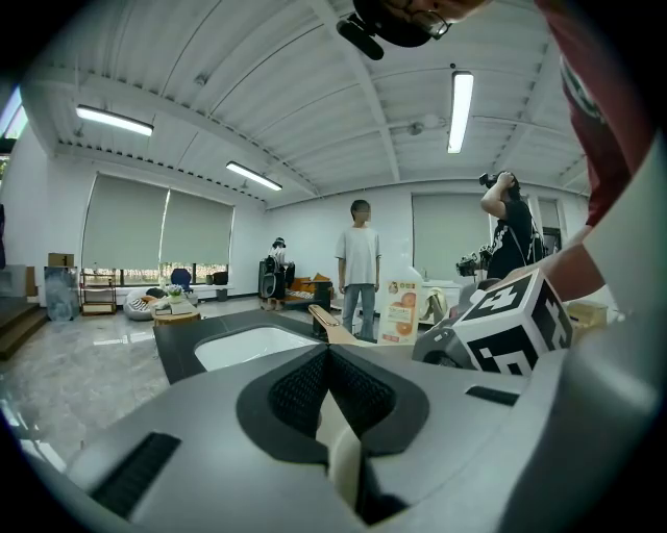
(1) how far away is the spot at pixel (391, 340) from the camera in this shot
Give it in m. Round it. Just the number.
Solution: 0.4
(2) Which object lies further away from the lens, the spot at pixel (212, 228) or the spot at pixel (252, 329)?
Solution: spot at pixel (212, 228)
(3) Find the depth of the spot at pixel (286, 138). Give it in m. Round it. Just the number.
Solution: 1.9
(4) quick check: the spot at pixel (226, 207) or the spot at pixel (349, 264) closer to cam?
Solution: spot at pixel (349, 264)
(5) At what distance from the camera does the spot at pixel (417, 268) appear (m)? Round it. Just the number.
Solution: 2.8
(6) Next, the distance between the spot at pixel (226, 207) and the spot at pixel (349, 264). Give it in m. Round it. Just the number.
Solution: 3.9
